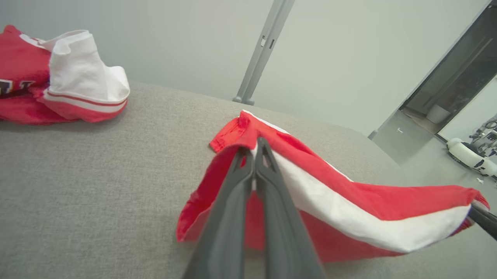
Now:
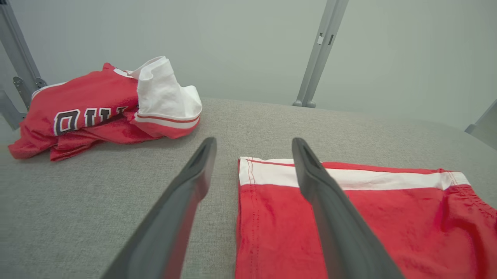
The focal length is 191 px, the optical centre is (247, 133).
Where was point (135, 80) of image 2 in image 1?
[47, 51]
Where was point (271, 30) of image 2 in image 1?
[217, 23]
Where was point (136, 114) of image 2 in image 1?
[46, 92]
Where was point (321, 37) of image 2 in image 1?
[264, 39]
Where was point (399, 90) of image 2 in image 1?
[323, 98]
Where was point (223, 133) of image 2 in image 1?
[153, 121]
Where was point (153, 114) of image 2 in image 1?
[68, 93]
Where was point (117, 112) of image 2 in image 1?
[21, 87]
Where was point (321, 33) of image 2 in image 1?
[264, 35]
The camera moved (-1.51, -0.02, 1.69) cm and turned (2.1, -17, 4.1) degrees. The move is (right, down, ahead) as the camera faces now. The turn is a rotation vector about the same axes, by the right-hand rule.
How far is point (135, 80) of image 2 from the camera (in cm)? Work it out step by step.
Match in image 1: (47, 51)
Lens distortion: too large to triangulate
Depth ≈ 25.5 cm
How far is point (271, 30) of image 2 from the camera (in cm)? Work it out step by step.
Match in image 1: (217, 23)
Lens distortion: small
With the camera's turn undone = (217, 23) rotated by (-2.1, 17, -4.1) degrees = (267, 33)
Shift in x = 267 - 271 = -4 px, too small to triangulate
Depth ≈ 62.3 cm
